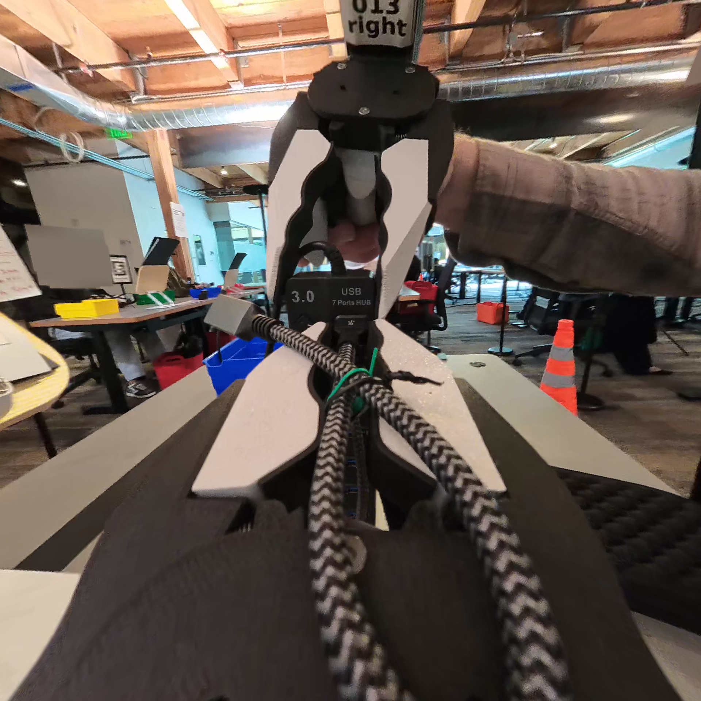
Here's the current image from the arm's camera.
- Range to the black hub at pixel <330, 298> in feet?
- 0.5 ft.
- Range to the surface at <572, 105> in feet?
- 11.4 ft.
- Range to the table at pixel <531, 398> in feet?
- 1.6 ft.
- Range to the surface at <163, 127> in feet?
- 11.3 ft.
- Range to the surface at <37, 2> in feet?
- 8.0 ft.
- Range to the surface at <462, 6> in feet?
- 8.9 ft.
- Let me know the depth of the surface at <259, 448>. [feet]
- 0.2 ft.
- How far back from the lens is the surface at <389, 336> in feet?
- 0.4 ft.
